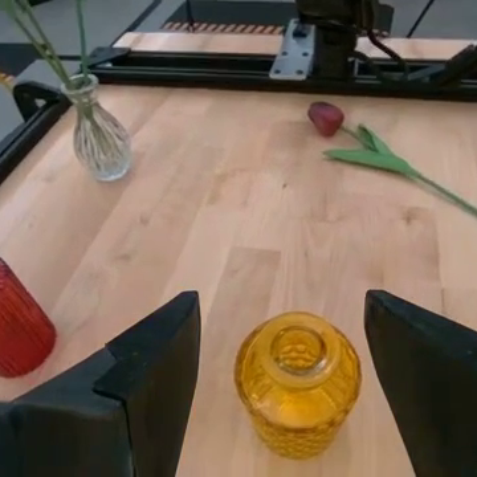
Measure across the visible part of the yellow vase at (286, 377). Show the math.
Actual span: about 6.8 cm
Opposite edges: (239, 347), (346, 415)
Apparent span = sqrt((346 - 239)^2 + (415 - 347)^2) = 127 px
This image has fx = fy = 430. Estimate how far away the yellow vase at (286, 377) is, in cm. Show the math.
Distance from the camera = focal length * actual span / apparent span = 430 * 6.8 / 127 = 23.0 cm
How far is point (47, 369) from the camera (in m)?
0.343
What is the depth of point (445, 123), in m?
0.521
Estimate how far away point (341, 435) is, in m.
0.292
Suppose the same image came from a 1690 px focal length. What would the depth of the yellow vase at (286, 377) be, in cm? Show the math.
Distance from the camera = focal length * actual span / apparent span = 1690 * 6.8 / 127 = 90.5 cm
